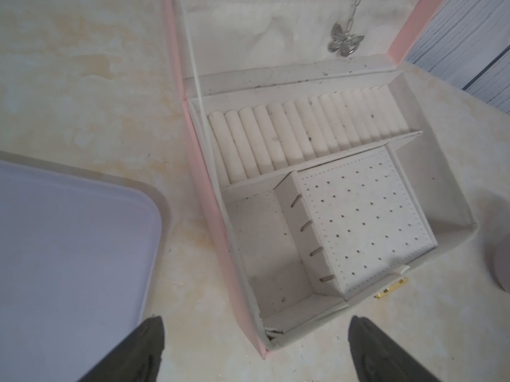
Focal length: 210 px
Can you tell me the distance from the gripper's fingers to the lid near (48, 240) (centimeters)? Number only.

18.5

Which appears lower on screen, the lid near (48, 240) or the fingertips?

The fingertips.

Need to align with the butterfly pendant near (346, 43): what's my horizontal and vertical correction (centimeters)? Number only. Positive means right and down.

(+8.8, -12.0)

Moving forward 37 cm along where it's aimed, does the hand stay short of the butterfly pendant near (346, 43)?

No.

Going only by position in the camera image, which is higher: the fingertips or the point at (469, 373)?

The fingertips.

